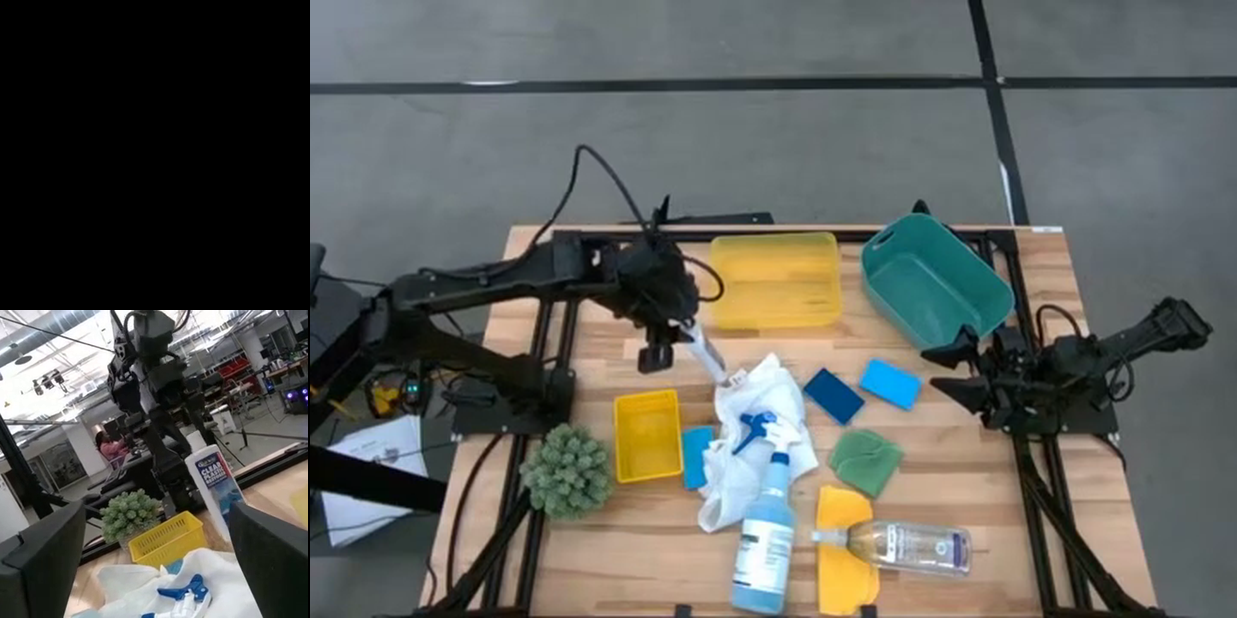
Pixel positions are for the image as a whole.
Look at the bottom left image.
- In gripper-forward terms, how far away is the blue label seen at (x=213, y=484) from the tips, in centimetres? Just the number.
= 30.5
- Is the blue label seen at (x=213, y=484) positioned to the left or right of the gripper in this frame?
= right
